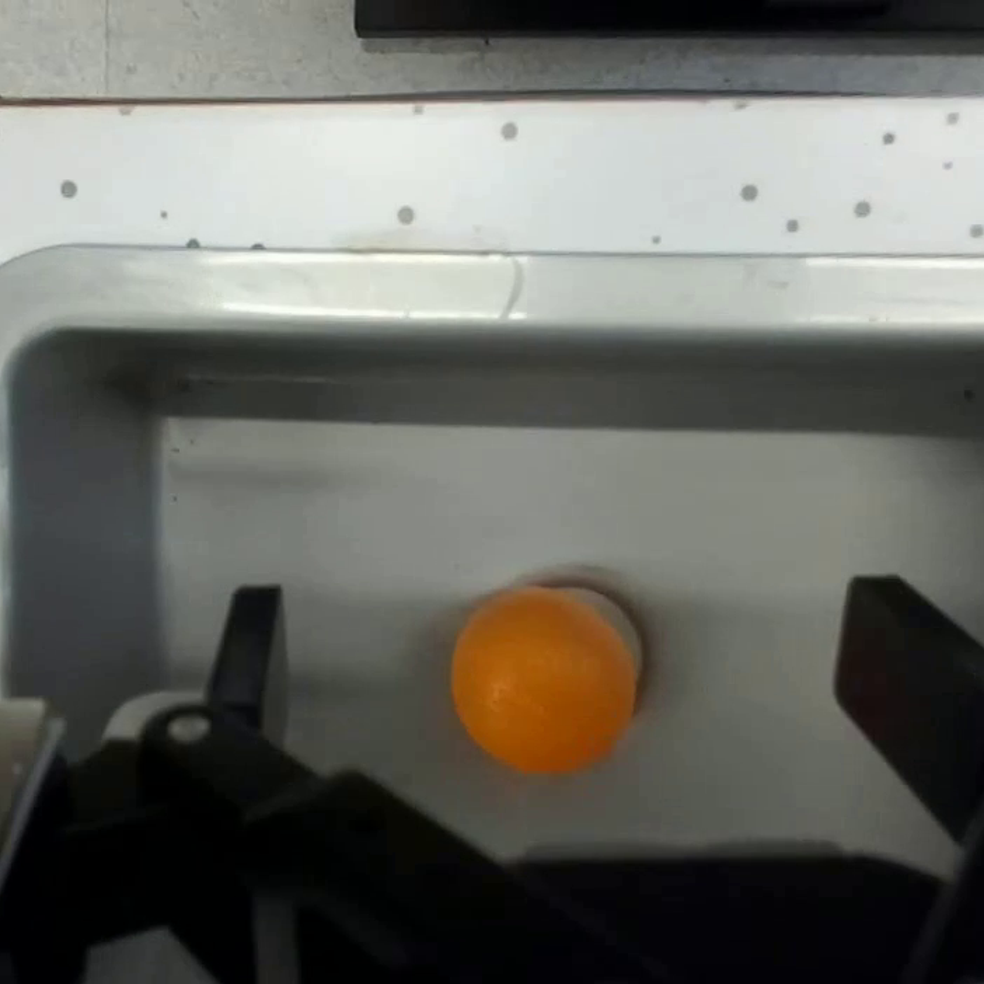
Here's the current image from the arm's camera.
What's the minimum gripper opening that fits around the orange?
a: 2.6 centimetres b: 3.9 centimetres
b: 3.9 centimetres

Determine the distance from the sink at [366, 296] to the countertop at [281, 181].
a: 2.6 centimetres b: 3.8 centimetres
a: 2.6 centimetres

